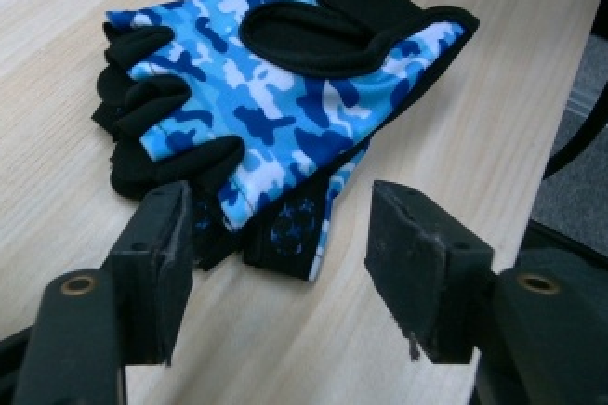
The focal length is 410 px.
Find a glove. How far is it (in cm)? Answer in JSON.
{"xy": [264, 69], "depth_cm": 13.2}
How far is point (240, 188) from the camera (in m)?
0.118
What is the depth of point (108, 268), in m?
0.071
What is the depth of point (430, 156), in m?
0.151
